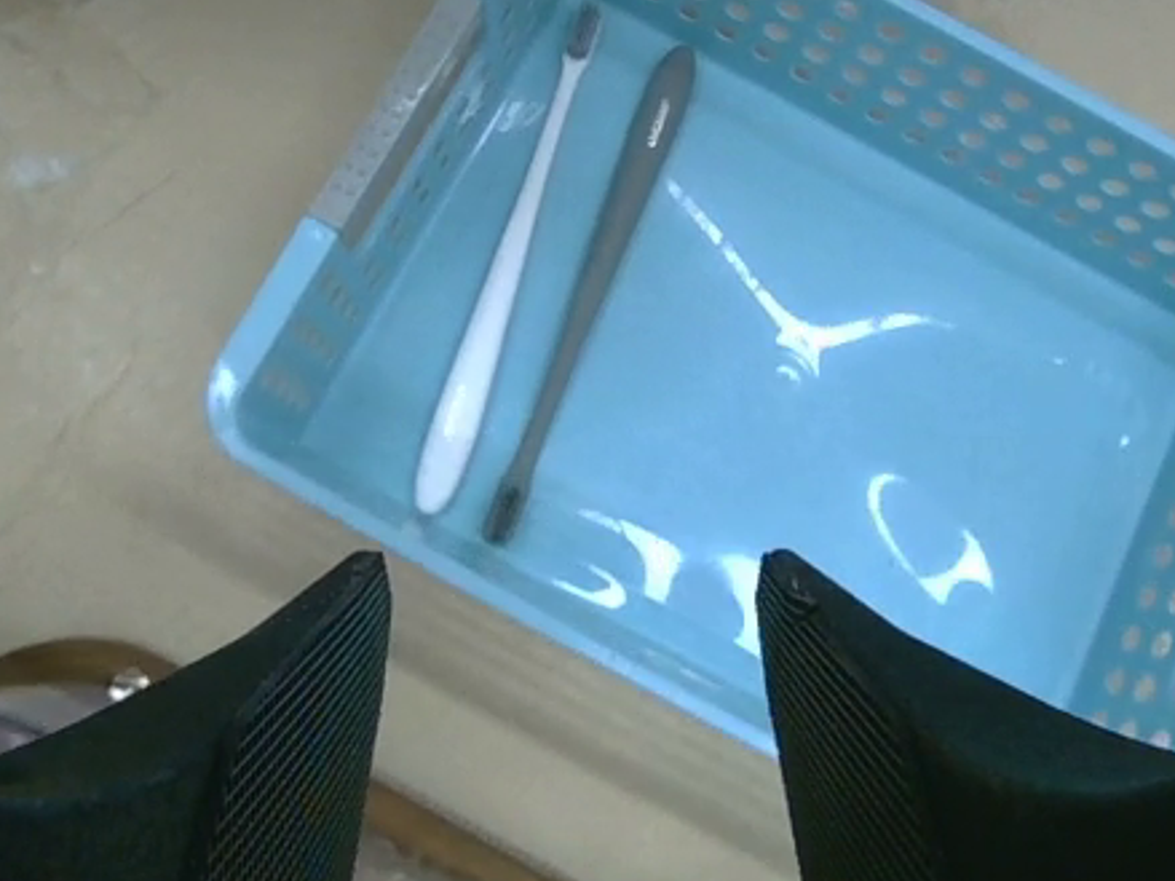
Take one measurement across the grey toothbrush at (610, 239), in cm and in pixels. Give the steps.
True span ≈ 18.2 cm
Edges: (491, 542), (686, 46)
Span in the image = √((686 − 491)² + (542 − 46)²) = 533 px
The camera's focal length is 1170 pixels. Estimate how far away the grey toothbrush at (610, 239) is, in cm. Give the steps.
Depth = focal length × true span / span in the image = 1170 × 18.2 / 533 = 40.0 cm
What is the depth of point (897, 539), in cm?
39.1
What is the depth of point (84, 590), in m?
0.36
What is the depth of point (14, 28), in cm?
40.2
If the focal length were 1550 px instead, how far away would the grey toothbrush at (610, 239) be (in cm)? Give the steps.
Depth = focal length × true span / span in the image = 1550 × 18.2 / 533 = 52.9 cm
